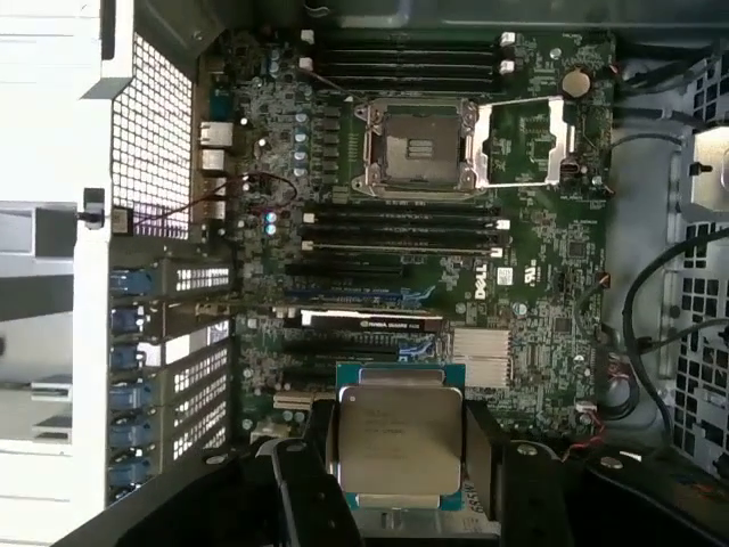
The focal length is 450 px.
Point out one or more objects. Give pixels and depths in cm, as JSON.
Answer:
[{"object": "cpu", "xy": [399, 438], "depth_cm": 15.7}]

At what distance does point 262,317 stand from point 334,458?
0.219 meters

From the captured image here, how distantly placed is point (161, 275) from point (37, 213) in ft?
0.572

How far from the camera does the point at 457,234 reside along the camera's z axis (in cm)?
34.6

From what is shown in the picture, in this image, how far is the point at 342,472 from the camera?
157mm

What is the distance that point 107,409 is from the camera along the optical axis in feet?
0.696

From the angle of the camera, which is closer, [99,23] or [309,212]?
[99,23]

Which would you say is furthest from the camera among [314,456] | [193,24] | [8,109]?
[8,109]

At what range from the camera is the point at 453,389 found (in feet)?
0.516

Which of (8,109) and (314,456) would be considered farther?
(8,109)

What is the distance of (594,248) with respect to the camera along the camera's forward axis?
34.5cm

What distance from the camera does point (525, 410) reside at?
350mm

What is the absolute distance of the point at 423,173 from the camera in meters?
0.345

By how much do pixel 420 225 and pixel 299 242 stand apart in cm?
9.6

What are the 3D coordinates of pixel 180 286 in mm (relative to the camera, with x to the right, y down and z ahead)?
(-110, 4, 267)

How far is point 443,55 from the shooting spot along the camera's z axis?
1.122 feet

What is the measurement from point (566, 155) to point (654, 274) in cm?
13.3

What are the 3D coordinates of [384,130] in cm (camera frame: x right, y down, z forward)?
(1.4, -11.4, 34.5)
